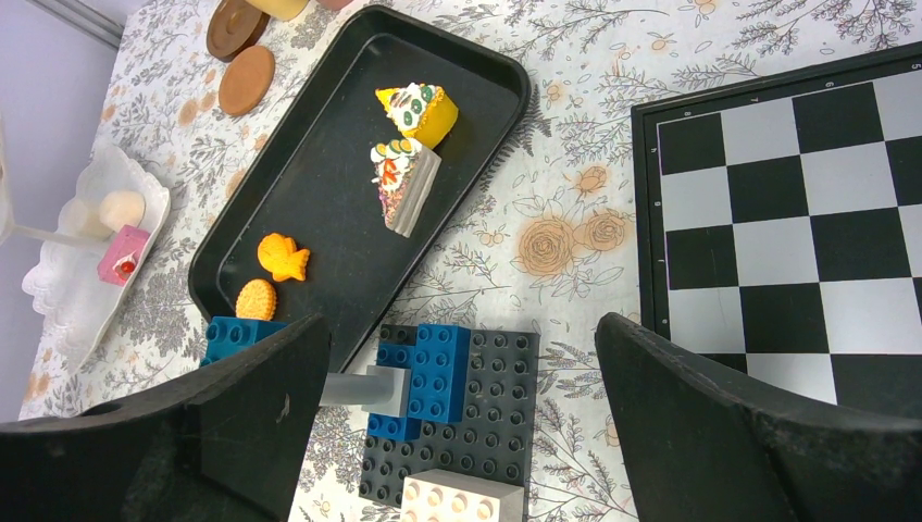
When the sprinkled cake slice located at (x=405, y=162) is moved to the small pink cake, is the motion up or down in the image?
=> Down
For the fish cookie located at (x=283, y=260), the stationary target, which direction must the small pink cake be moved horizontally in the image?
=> Right
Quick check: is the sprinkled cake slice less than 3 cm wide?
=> No
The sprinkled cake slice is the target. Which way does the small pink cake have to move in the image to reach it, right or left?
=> Right
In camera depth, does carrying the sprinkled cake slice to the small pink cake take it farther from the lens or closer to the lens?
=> Farther
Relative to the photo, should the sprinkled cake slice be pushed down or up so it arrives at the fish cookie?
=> Down
